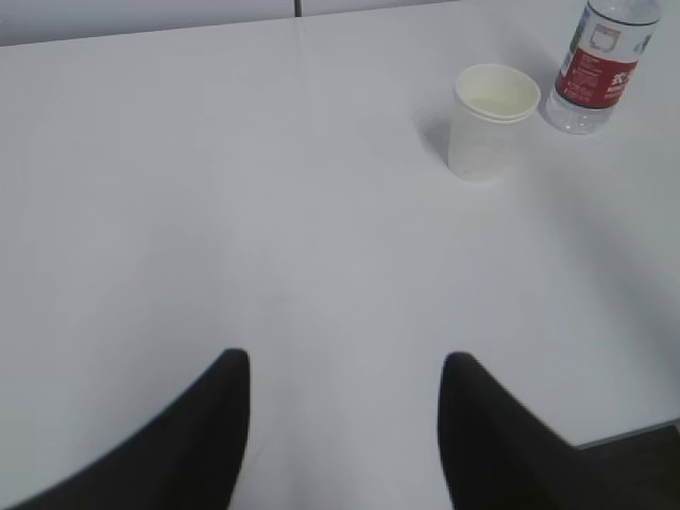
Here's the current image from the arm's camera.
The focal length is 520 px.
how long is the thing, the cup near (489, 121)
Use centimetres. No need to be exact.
10 centimetres
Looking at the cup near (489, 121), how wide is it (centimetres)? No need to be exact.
6 centimetres
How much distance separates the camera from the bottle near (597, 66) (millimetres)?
474 millimetres
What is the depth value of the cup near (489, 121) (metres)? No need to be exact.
0.42 metres
